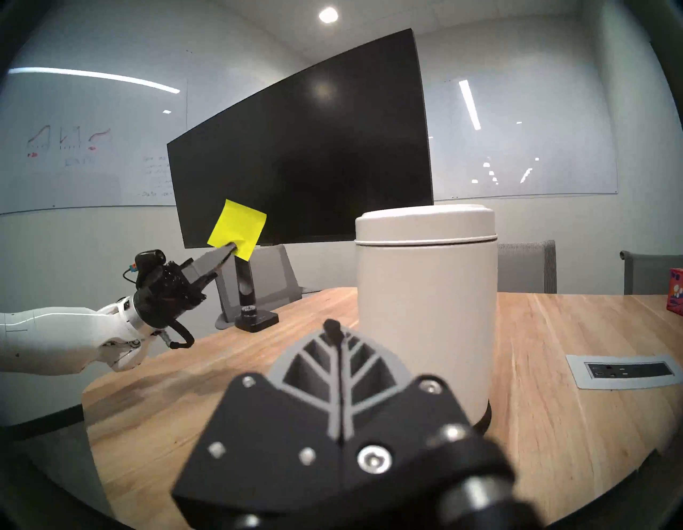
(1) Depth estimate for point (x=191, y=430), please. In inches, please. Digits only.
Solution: 12.2
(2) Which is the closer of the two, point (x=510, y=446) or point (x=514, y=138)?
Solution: point (x=510, y=446)
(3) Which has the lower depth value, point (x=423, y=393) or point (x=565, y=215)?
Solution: point (x=423, y=393)
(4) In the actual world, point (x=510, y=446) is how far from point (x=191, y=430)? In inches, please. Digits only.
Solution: 15.8
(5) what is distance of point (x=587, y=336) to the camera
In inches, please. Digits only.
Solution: 18.4
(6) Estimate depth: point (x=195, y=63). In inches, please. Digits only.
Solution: 69.3
